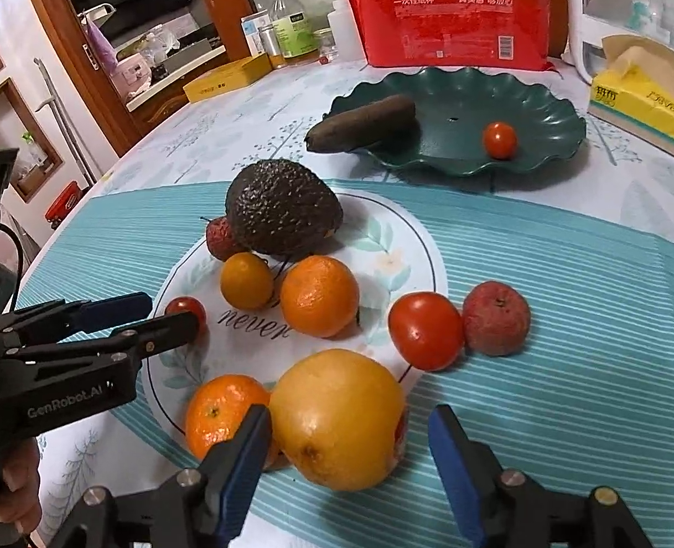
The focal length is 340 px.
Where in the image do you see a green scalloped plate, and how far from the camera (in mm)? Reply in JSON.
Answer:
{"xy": [541, 129], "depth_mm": 245}

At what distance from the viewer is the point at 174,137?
1.660 ft

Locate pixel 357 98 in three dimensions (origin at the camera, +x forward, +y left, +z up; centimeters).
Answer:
(33.6, -2.1, 19.4)

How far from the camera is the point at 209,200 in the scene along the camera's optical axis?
0.999ft

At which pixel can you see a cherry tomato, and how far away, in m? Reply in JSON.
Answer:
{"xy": [499, 140], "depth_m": 0.220}

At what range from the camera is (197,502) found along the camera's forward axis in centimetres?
6.1

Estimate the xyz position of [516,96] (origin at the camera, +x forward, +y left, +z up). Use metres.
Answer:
(0.292, -0.187, 0.200)

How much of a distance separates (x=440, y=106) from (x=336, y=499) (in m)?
0.348

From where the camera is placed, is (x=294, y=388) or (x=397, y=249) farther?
(x=397, y=249)

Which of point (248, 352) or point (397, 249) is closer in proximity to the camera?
point (248, 352)

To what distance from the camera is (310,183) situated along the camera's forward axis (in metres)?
0.191

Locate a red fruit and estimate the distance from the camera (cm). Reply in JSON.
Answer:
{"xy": [496, 319], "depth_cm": 12.8}

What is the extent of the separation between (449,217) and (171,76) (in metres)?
1.666

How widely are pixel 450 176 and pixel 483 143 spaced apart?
42mm

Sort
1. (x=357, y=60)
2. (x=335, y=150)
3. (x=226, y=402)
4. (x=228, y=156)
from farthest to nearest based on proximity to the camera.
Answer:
1. (x=357, y=60)
2. (x=228, y=156)
3. (x=335, y=150)
4. (x=226, y=402)

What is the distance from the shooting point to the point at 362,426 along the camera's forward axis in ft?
0.313

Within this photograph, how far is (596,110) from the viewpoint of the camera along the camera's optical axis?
10.45 inches

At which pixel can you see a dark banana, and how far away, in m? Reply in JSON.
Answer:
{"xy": [361, 122], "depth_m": 0.227}

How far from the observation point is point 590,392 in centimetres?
11.7

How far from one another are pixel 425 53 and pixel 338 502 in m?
0.543

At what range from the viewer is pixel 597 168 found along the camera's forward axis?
0.213 metres
